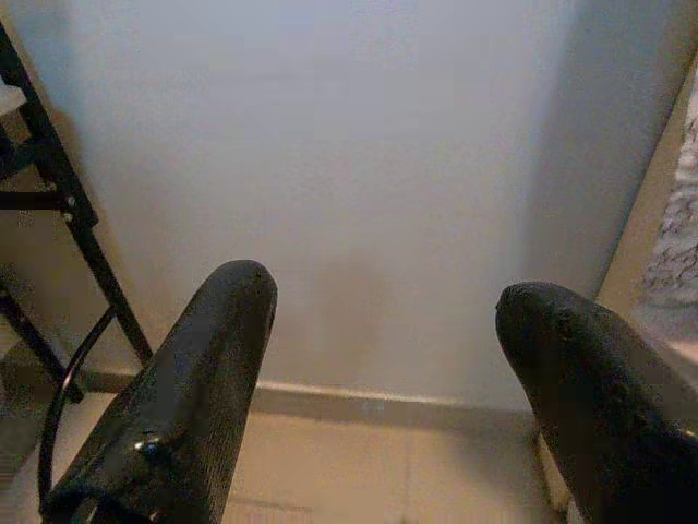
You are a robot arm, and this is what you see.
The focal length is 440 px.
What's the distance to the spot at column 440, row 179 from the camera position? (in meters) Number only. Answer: 0.546
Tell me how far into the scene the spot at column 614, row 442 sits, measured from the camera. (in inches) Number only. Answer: 2.5
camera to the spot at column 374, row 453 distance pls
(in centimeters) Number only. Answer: 85.4
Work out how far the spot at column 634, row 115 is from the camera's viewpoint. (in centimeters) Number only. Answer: 46.2
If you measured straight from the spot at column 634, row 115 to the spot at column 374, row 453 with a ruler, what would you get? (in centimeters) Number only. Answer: 70.3
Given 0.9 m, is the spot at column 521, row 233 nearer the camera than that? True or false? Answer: true
